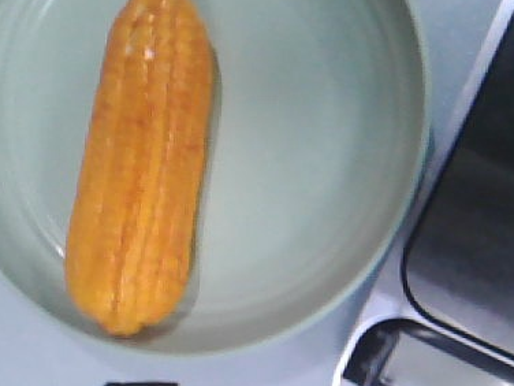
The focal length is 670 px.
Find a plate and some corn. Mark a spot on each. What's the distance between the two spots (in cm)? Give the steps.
Plate: pixel (319, 129), depth ≈ 26.7 cm
Corn: pixel (136, 203), depth ≈ 24.2 cm
Difference across the image ≈ 7.2 cm
Depth difference = 26.7 − 24.2 = 2.5 cm
Distance = √(difference across the image² + depth difference²) = √(7.2² + 2.5²) = 7.6 cm
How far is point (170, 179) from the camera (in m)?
0.246
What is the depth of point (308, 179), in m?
0.270
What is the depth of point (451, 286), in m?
0.232
